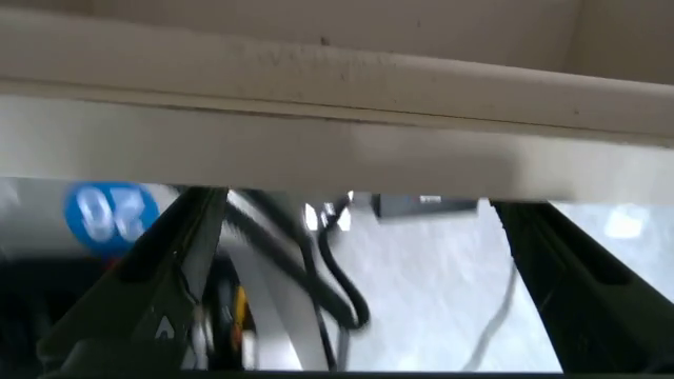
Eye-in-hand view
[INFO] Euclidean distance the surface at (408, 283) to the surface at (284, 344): 0.318 m
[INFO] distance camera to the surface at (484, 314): 0.762 m
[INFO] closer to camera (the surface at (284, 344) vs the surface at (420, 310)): the surface at (284, 344)
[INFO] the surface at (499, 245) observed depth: 0.701 m
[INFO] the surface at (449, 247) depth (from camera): 0.683 m
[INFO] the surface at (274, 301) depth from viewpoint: 0.444 m
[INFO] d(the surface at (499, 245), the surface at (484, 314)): 0.173 m
